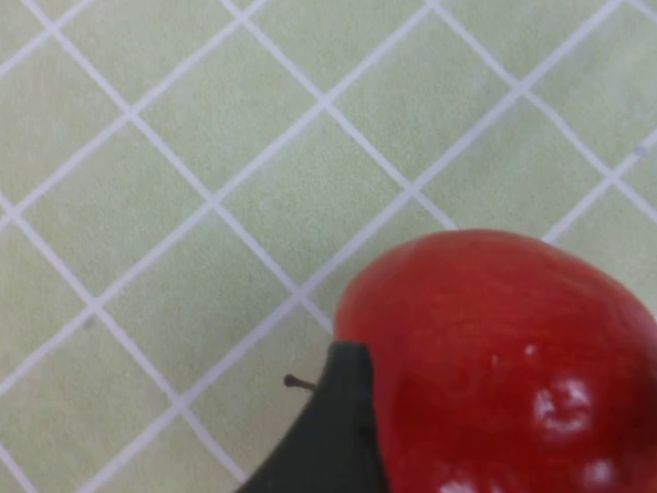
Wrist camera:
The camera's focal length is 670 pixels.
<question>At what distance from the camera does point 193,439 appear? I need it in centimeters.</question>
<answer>20.2 centimeters</answer>
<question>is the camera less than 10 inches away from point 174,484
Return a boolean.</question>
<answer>True</answer>
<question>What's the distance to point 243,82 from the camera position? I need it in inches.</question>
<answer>8.9 inches</answer>
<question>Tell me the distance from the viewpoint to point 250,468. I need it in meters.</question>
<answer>0.202 meters</answer>
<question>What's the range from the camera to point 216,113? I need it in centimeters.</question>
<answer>22.4 centimeters</answer>
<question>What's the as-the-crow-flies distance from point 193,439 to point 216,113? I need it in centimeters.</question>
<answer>10.6 centimeters</answer>
